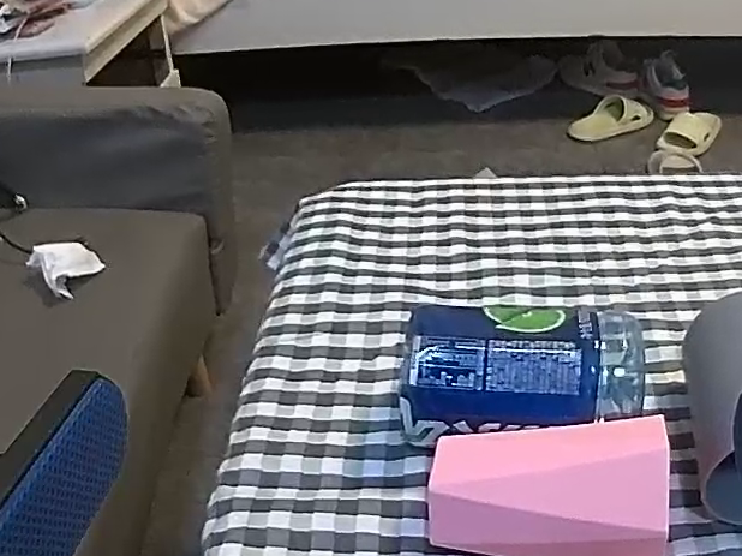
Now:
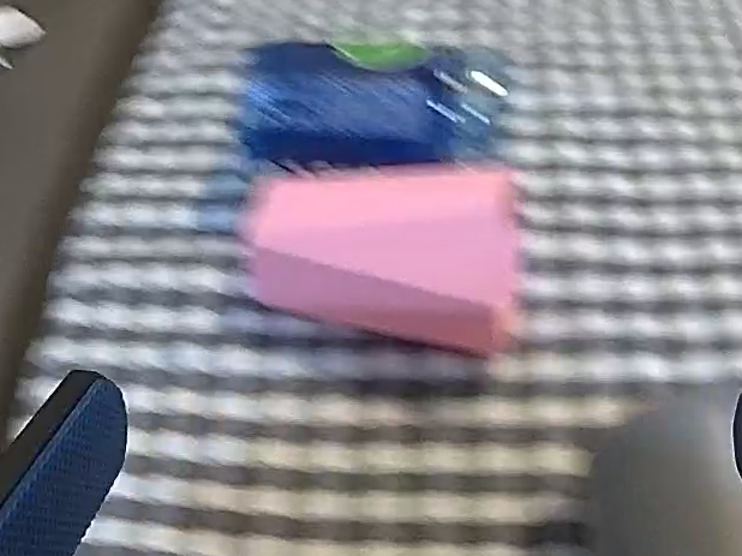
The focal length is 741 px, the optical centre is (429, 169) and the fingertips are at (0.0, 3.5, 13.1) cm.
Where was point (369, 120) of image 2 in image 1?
[529, 380]
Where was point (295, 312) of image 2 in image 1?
[467, 551]
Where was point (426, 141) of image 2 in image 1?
[584, 397]
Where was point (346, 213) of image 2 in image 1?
[516, 462]
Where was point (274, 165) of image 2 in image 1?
[439, 420]
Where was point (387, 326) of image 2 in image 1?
out of view
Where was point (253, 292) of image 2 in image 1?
[421, 534]
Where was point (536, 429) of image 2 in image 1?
out of view
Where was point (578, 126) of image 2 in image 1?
[684, 376]
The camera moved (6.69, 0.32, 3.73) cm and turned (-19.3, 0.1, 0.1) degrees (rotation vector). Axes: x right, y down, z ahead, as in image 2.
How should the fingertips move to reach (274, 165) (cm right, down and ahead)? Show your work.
Match in image 1: (439, 420)
Lens distortion: small
Without the rotation = (439, 420) rotated by (19.3, -0.1, -0.1) degrees = (437, 161)
Disparity in x = 437 - 274 = 163 px
Pixels from centre = 437 - 429 = 8 px
Depth = (focal length * move right - pixels from centre * move ahead) / disparity = (741 * 6.69 - 8 * 3.73) / 163 = (4957.29 - 29.84) / 163 = 4927.45 / 163 = 30.2 cm
Right of the camera = (x - centre x) * depth / focal length = (274 - 429) * 30.2 / 741 = -6.3 cm
Down from the camera = (y - centre y) * depth / focal length = (165 - 169) * 30.2 / 741 = -0.2 cm
From the fingertips = (right, down, depth) - fingertips = (-6.3, -0.2, 30.2) - (0.0, 3.5, 13.1) = (-6.3, -3.7, 17.1) cm
If I closed now, would that point be between the fingertips? no
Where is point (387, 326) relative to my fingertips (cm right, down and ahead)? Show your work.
Match in image 1: out of view, so can't triangulate
Estimated depth ~ 26.1 cm
Right of the camera = (x - centre x) * depth / focal length = (387 - 429) * 26.1 / 741 = -1.5 cm
Down from the camera = (y - centre y) * depth / focal length = (326 - 169) * 26.1 / 741 = 5.5 cm
From the fingertips = (right, down, depth) - fingertips = (-1.5, 5.5, 26.1) - (0.0, 3.5, 13.1) = (-1.5, 2.0, 13.0) cm
If I closed now, would that point be between the fingertips? no
